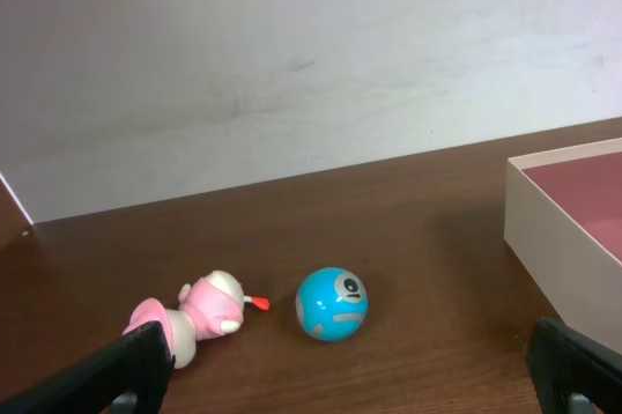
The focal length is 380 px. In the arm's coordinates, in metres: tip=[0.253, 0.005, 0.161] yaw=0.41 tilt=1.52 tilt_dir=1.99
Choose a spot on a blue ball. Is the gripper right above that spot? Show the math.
Blue ball: at (332, 293)
Going straight down, the gripper lands: below the image
Error right in the image ≈ -0.035 m
Error up in the image ≈ 0.154 m
Image right, in the arm's axes = (cos(yaw), sin(yaw)) = (cos(0.41), sin(0.41)) = (0.917, 0.399)
Image up, in the arm's axes = (-sin(yaw), cos(yaw)) = (-0.399, 0.917)
Move = error right * image right + error up * image up = -0.035 * (0.917, 0.399) + 0.154 * (-0.399, 0.917) = (-0.094, 0.127) m
New position = tip + move = (0.253, 0.005) + (-0.094, 0.127) = (0.159, 0.132) m
Length of the move = sqrt((-0.094)^2 + 0.127^2) = 0.158 m
Lined up (within 0.02 m)? 0.158 >= 0.02, so no
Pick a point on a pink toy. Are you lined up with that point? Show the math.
Pink toy: at (208, 316)
Going straight down, the gripper lands: below the image
Error right in the image ≈ -0.147 m
Error up in the image ≈ 0.169 m
Image right, in the arm's axes = (cos(yaw), sin(yaw)) = (cos(0.41), sin(0.41)) = (0.917, 0.399)
Image up, in the arm's axes = (-sin(yaw), cos(yaw)) = (-0.399, 0.917)
Move = error right * image right + error up * image up = -0.147 * (0.917, 0.399) + 0.169 * (-0.399, 0.917) = (-0.202, 0.096) m
New position = tip + move = (0.253, 0.005) + (-0.202, 0.096) = (0.051, 0.101) m
Length of the move = sqrt((-0.202)^2 + 0.096^2) = 0.224 m
Lined up (within 0.02 m)? 0.224 >= 0.02, so no
